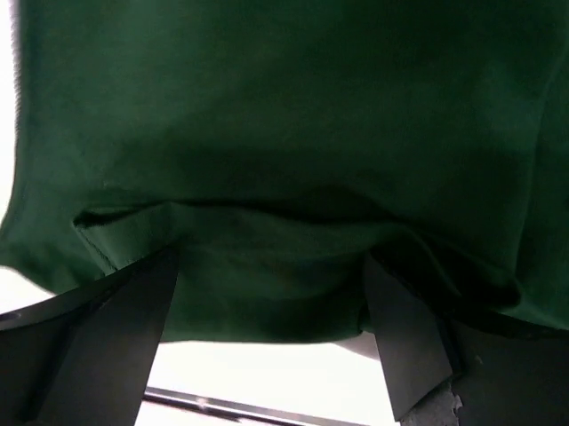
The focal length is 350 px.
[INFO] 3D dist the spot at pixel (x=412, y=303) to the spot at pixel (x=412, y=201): 4 centimetres
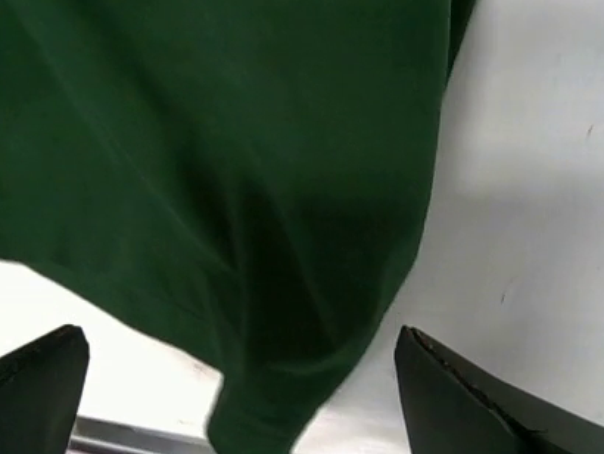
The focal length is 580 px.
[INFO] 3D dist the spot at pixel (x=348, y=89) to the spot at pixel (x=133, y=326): 13 centimetres
